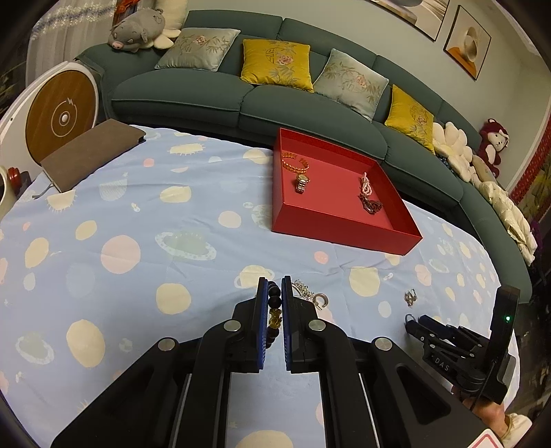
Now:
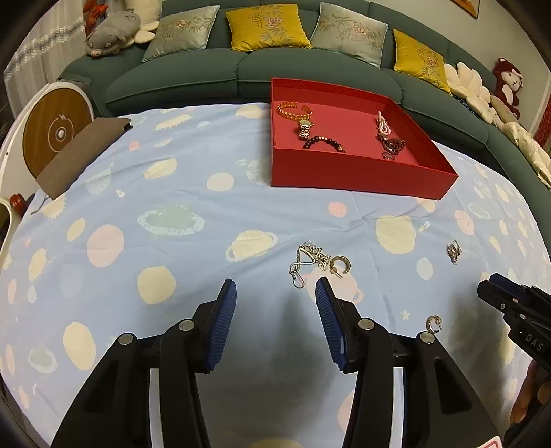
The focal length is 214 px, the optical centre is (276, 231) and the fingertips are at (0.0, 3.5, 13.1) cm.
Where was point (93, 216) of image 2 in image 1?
[107, 223]
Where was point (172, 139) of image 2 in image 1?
[187, 167]
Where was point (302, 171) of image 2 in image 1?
[299, 223]
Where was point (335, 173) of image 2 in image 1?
[323, 228]
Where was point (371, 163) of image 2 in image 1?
[351, 224]
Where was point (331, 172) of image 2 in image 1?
[320, 228]
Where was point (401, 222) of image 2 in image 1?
[369, 272]
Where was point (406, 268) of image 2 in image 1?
[370, 307]
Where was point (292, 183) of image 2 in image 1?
[288, 231]
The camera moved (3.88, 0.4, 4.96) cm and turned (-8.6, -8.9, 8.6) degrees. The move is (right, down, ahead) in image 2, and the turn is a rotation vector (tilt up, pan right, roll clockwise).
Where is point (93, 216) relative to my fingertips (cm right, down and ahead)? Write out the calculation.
Same point in image 1: (107, 223)
Lens distortion: too large to triangulate
Estimated depth ≈ 18.5 cm
Right of the camera ≈ -21.8 cm
Down from the camera ≈ -1.8 cm
Offset = (right, down, depth) − fingertips = (-21.8, -1.8, 18.5) − (0.0, 3.5, 13.1) = (-21.8, -5.3, 5.4) cm
Between the fingers? no
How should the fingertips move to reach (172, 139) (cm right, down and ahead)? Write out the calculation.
Same point in image 1: (187, 167)
Lens distortion: too large to triangulate
Estimated depth ≈ 26.6 cm
Right of the camera ≈ -15.3 cm
Down from the camera ≈ -13.6 cm
Offset = (right, down, depth) − fingertips = (-15.3, -13.6, 26.6) − (0.0, 3.5, 13.1) = (-15.3, -17.1, 13.5) cm
Between the fingers? no
